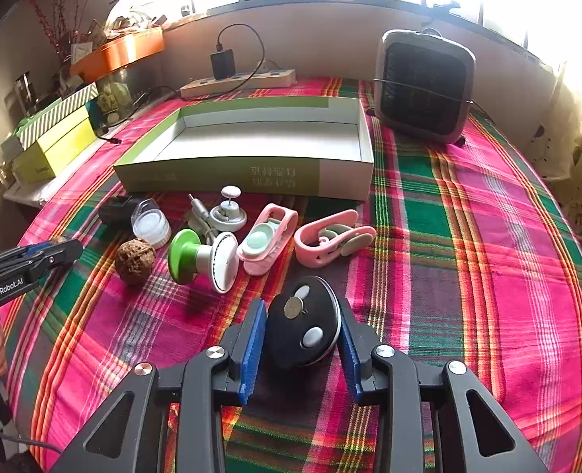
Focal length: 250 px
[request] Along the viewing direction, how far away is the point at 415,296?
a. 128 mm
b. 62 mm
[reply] a
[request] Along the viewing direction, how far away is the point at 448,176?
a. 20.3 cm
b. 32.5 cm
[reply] a
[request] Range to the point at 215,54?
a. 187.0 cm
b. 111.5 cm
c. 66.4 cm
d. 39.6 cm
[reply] d
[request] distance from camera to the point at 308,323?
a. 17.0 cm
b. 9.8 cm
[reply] b
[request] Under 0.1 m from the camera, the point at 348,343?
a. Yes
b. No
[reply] a
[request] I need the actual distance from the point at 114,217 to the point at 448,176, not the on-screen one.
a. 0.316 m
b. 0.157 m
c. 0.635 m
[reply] a
